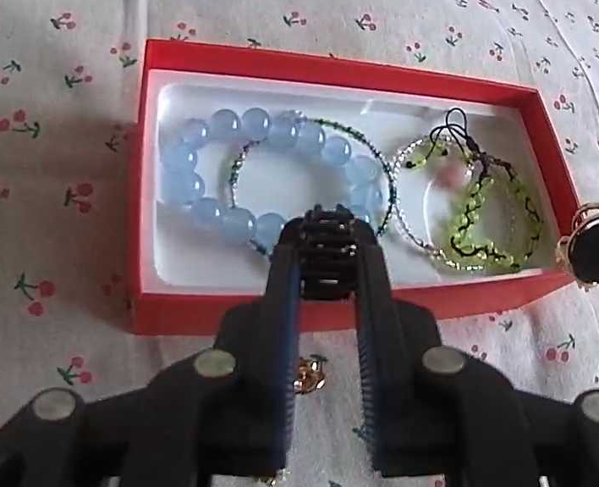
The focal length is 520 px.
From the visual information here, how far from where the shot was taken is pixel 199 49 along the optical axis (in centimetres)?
17.2

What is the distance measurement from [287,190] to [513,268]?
0.10m

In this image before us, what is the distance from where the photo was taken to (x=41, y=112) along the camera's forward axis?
19.1 centimetres

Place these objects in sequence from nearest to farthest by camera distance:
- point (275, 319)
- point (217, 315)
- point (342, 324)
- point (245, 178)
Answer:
point (275, 319)
point (217, 315)
point (245, 178)
point (342, 324)

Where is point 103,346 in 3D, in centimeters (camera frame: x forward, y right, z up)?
(17.5, -6.9, -3.9)

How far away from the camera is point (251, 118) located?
180 mm

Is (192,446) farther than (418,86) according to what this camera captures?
No

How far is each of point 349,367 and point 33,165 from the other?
0.15 meters

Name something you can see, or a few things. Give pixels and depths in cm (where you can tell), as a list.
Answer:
- gold ring [595, 215]
- small dark beaded ring [326, 269]
- red box [348, 76]: 19.5 cm
- blue bead bracelet [212, 180]

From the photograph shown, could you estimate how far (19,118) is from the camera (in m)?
0.19

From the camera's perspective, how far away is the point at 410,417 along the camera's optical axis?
7.6 centimetres

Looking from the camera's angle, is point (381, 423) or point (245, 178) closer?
point (381, 423)

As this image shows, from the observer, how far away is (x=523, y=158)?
0.723 feet

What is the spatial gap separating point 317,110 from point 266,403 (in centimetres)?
14.0

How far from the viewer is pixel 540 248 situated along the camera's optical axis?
206mm

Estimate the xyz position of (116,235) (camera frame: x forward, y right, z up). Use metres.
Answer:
(0.190, -0.069, 0.001)

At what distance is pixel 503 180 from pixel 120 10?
7.59 inches

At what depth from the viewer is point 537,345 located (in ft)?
0.76
